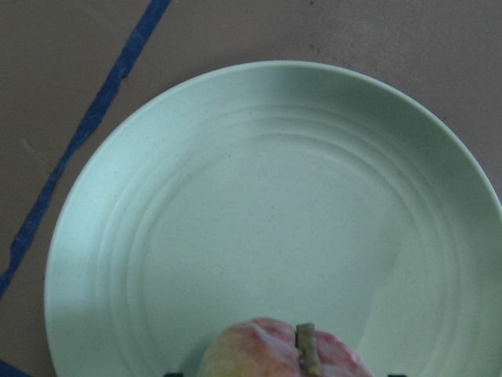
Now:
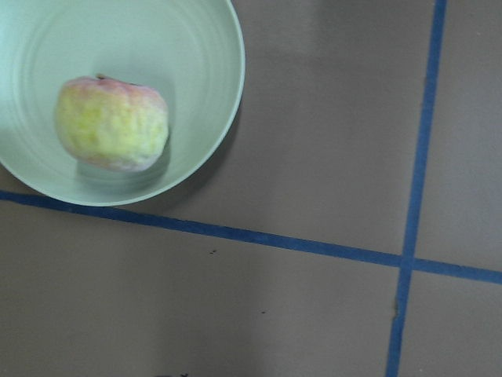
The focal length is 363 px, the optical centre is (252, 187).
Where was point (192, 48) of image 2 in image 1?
[413, 293]
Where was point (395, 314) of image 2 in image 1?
out of view
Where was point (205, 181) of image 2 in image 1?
out of view
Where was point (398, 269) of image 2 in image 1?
out of view
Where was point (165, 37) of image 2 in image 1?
[374, 257]
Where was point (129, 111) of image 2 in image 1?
out of view
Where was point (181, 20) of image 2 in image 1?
[410, 242]
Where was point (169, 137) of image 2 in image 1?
out of view
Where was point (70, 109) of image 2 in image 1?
out of view
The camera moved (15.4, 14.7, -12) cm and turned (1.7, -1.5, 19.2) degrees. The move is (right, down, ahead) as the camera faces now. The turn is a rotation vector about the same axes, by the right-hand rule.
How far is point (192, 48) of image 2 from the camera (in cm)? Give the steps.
In image 1: (413, 293)
Lens distortion: small
Without the rotation = (413, 293) rotated by (-1.7, 1.5, -19.2) degrees = (454, 244)
Parallax in x = 454 − 192 = 262 px
Pixels from centre = 454 − 252 = 202 px
Depth = (focal length × move right − pixels from centre × move ahead) / parallax = (363 × 15.4 − 202 × (-12)) / 262 = (5590.2 − (-2424)) / 262 = 8014.2 / 262 = 30.6 cm
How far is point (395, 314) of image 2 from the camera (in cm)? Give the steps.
In image 1: out of view, so can't triangulate
Estimated depth ≈ 29.8 cm
